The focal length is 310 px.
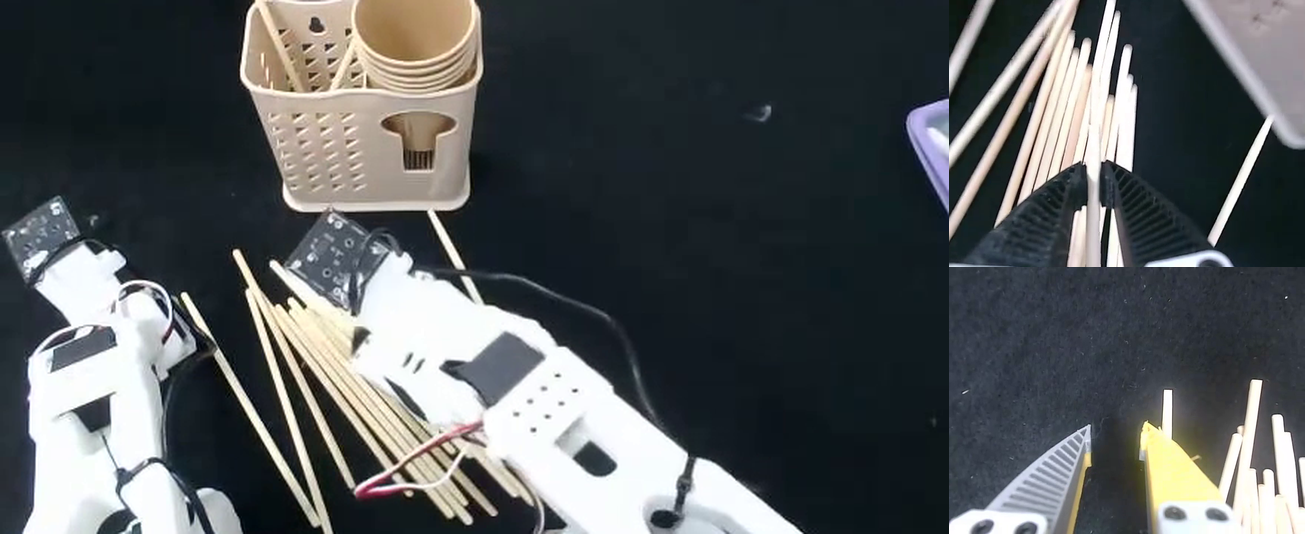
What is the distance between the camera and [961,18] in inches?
7.29

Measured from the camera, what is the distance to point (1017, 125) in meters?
0.182

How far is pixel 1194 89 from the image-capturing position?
0.198 meters

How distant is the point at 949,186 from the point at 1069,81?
3.58 inches

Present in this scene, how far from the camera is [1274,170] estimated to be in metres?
0.200

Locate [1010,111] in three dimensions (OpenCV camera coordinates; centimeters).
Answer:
(-6.9, -1.3, 18.2)

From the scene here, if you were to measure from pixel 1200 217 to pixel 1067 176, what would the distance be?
103mm

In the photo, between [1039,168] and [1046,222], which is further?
[1039,168]

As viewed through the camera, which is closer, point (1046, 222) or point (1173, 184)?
point (1046, 222)

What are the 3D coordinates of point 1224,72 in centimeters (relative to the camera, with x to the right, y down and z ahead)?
(6.3, -4.0, 20.2)

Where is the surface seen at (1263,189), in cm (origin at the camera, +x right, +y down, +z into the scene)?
(8.6, 3.5, 19.8)

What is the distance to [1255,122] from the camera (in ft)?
0.662

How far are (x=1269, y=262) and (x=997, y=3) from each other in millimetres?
232

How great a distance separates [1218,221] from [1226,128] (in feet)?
0.189

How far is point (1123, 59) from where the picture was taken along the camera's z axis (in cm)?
19.5

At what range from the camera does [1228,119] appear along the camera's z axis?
0.653 feet

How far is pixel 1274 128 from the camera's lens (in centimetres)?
20.3

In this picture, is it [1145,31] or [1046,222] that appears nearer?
[1046,222]

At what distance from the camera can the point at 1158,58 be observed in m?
0.197

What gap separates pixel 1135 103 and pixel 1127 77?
17 millimetres
